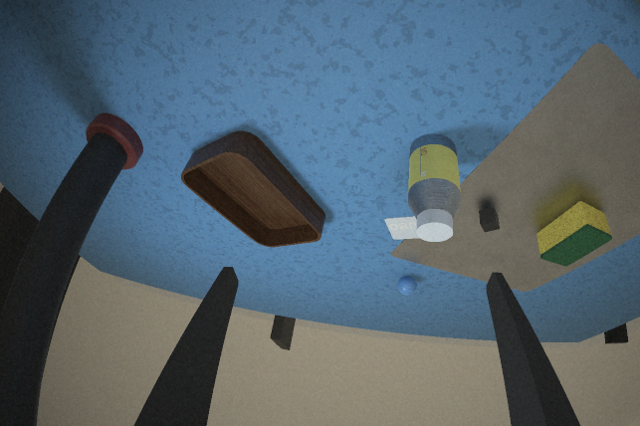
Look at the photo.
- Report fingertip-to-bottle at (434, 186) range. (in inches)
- around 5.6 inches
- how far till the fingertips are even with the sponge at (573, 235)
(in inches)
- around 6.2 inches
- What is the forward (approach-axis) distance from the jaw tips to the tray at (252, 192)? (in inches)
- around 9.5 inches
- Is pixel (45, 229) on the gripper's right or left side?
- left
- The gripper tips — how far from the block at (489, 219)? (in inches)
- around 10.8 inches
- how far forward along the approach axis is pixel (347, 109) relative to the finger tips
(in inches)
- around 7.5 inches
